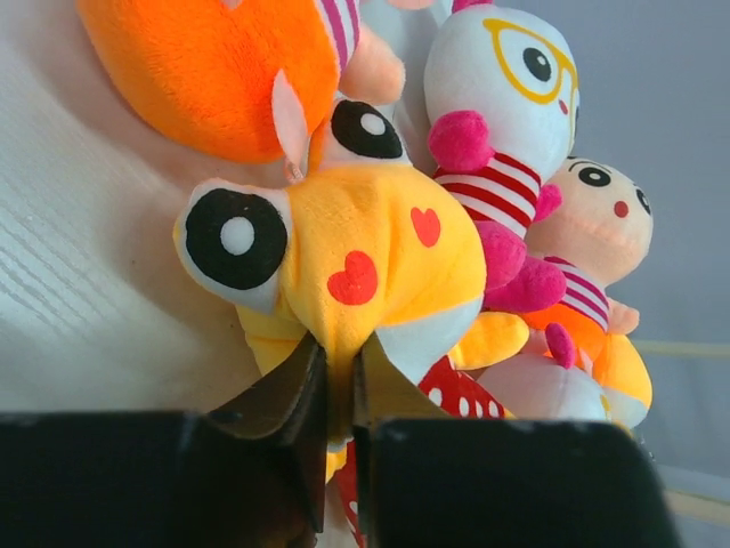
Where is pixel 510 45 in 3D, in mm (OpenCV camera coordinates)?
(80, -127, 242)

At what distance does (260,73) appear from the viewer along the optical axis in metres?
0.120

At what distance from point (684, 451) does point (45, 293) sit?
1.039 m

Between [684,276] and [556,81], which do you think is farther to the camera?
[684,276]

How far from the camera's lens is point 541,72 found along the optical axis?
24.9 centimetres

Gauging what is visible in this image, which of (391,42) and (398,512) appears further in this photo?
(391,42)

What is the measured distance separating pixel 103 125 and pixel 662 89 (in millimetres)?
457

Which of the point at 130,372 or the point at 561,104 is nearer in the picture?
the point at 130,372

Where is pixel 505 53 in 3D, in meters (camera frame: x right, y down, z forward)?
(0.077, -0.122, 0.239)

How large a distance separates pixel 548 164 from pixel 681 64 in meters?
0.236

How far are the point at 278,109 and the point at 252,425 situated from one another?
0.090 metres

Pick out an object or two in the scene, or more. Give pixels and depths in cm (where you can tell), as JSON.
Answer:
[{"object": "yellow polka-dot doll", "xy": [365, 247], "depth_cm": 12.6}, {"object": "glasses doll", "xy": [502, 91]}]

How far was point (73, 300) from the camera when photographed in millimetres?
141

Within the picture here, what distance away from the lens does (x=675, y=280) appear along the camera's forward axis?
550 millimetres

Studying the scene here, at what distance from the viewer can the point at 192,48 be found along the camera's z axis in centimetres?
11.0

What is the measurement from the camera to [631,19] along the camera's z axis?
375 millimetres

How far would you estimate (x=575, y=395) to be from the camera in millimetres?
242

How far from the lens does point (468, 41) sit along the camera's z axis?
239 millimetres
